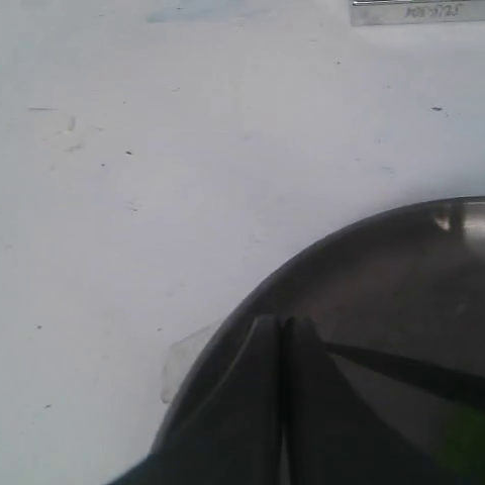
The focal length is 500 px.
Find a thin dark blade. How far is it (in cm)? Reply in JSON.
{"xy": [439, 382], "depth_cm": 19.4}
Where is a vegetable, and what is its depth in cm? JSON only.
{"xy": [479, 445], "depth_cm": 18.2}
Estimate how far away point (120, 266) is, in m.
0.23
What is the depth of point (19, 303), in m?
0.23
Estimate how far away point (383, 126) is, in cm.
26.7
